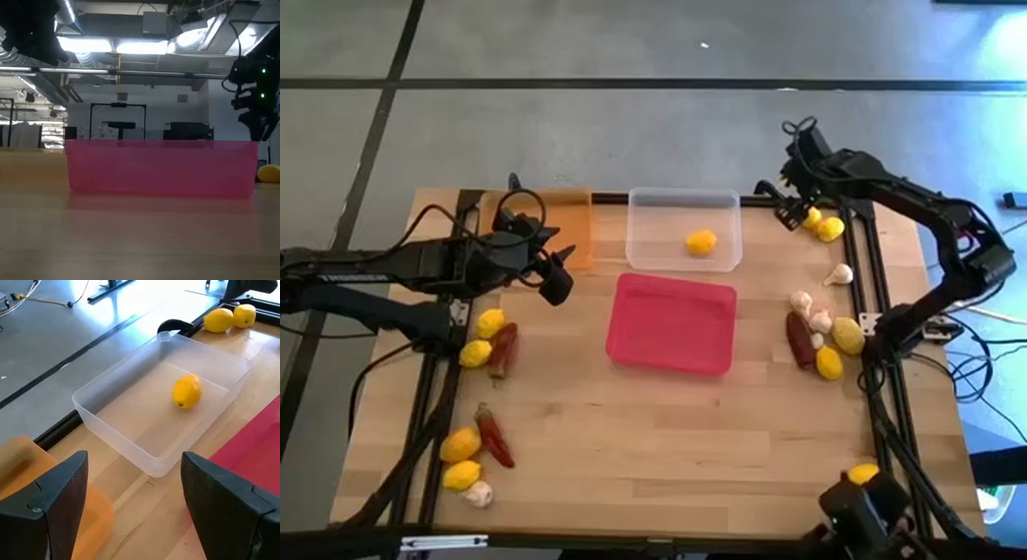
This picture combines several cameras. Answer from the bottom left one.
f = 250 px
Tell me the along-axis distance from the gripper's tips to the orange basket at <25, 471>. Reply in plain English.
In the gripper's forward direction, the gap from the tips to the orange basket at <25, 471> measures 24.3 cm.

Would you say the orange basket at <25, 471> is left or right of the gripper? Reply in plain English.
Measured against the claw, the orange basket at <25, 471> lies left.

